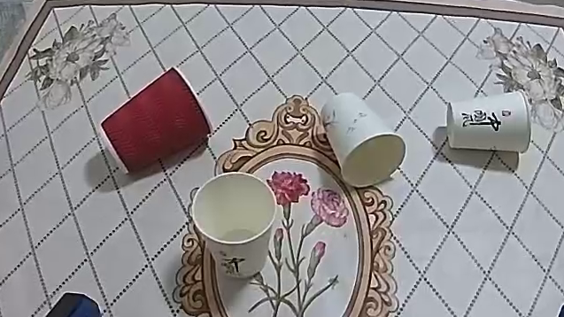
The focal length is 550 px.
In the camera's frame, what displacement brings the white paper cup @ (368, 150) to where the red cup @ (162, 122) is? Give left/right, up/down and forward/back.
215 millimetres to the left, then 30 millimetres up, then 3 millimetres forward

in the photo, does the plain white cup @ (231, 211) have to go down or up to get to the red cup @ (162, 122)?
Up

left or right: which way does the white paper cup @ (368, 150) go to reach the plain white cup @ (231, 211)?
Left

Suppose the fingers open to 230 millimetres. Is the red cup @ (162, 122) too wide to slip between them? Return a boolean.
False

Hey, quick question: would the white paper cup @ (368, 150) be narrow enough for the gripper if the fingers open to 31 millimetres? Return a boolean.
False

